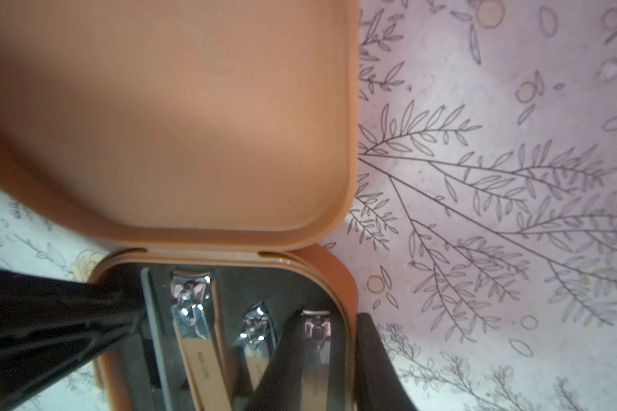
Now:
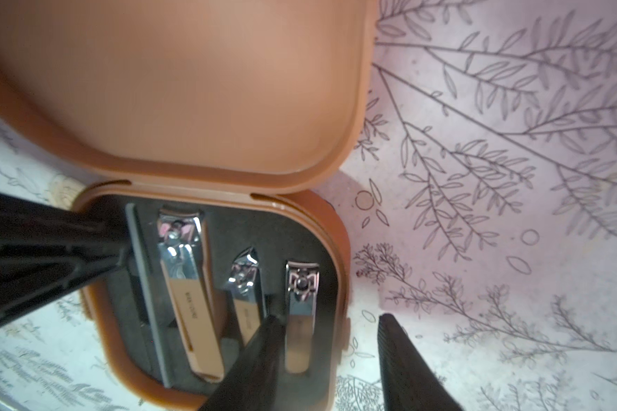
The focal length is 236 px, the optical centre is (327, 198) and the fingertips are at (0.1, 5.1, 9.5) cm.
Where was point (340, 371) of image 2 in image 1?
out of view
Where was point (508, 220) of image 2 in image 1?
[508, 307]
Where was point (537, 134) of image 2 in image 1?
[529, 234]
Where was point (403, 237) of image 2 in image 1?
[412, 319]
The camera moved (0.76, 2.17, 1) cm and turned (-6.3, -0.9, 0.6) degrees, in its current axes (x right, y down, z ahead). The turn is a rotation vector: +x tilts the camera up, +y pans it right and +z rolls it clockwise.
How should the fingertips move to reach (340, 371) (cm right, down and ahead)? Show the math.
Match in image 1: out of view, so can't triangulate
Estimated depth ≈ 12.1 cm
Right of the camera ≈ 0.7 cm
Down from the camera ≈ 8.3 cm
Offset = (right, down, depth) - fingertips = (0.7, 8.3, 12.1) - (0.1, 5.1, 9.5) = (0.6, 3.2, 2.6) cm
Would closing now pinch that exact spot? no
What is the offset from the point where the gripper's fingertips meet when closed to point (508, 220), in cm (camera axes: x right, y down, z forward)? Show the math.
Match in image 1: (508, 307)
Lens distortion: small, but non-square pixels can throw off triangulation
Estimated depth ≈ 8.7 cm
Right of the camera = (x - centre x) * depth / focal length = (508 - 327) * 8.7 / 236 = 6.7 cm
Down from the camera = (y - centre y) * depth / focal length = (220 - 198) * 8.7 / 236 = 0.8 cm
Offset = (right, down, depth) - fingertips = (6.7, 0.8, 8.7) - (0.1, 5.1, 9.5) = (6.6, -4.3, -0.8) cm
Would closing now pinch that exact spot? no
